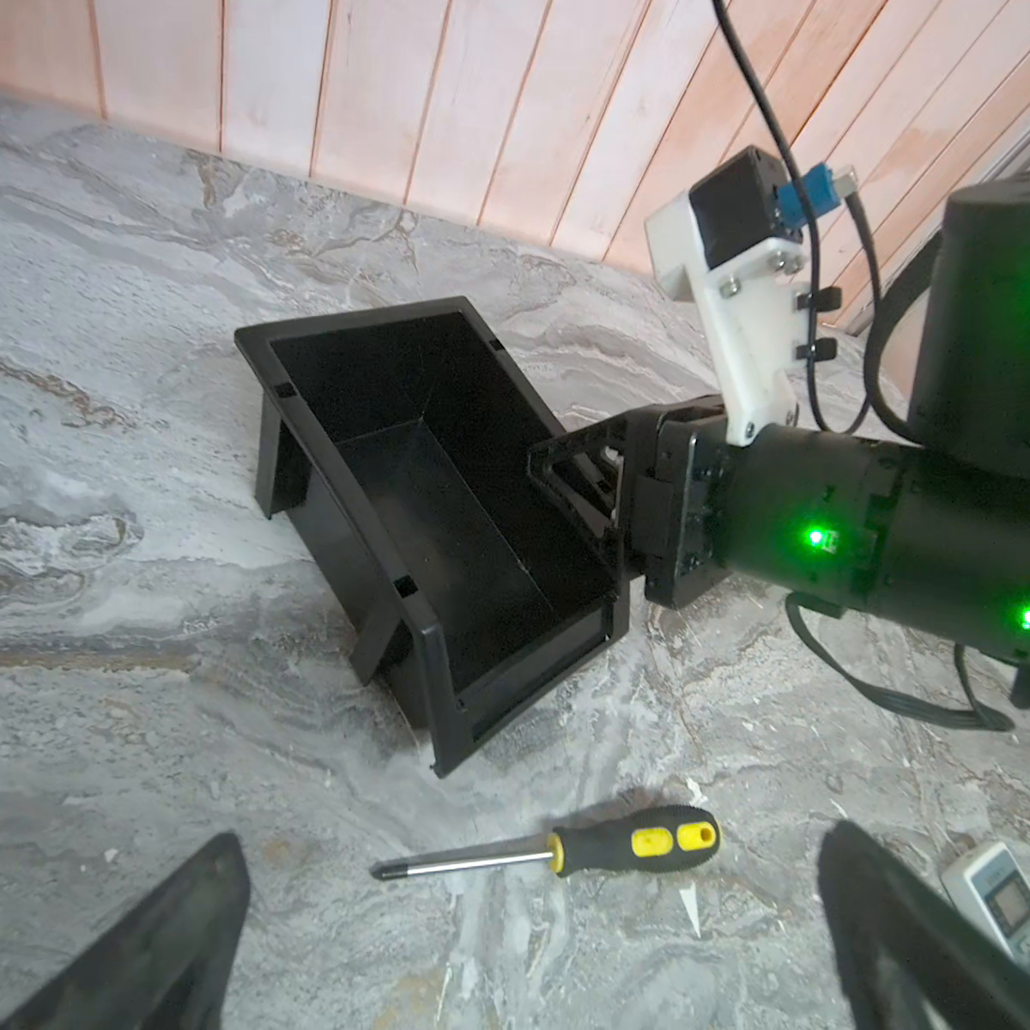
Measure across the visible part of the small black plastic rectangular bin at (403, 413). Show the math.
Physical size ≈ 13.0 cm
Edge pixels: (318, 566), (561, 426)
Size in pixels = √((561 − 318)² + (566 − 426)²) = 280 px
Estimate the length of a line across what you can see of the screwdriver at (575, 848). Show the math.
Physical size ≈ 15.2 cm
Edge pixels: (372, 871), (719, 833)
Size in pixels = √((719 − 372)² + (871 − 833)²) = 349 px
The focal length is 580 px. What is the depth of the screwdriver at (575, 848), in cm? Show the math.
Depth = focal length × physical size ÷ size in pixels = 580 × 15.2 ÷ 349 = 25.3 cm
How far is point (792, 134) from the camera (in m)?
0.526
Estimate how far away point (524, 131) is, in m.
0.465
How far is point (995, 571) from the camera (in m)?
0.149
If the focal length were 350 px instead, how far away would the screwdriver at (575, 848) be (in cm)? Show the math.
Depth = focal length × physical size ÷ size in pixels = 350 × 15.2 ÷ 349 = 15.2 cm
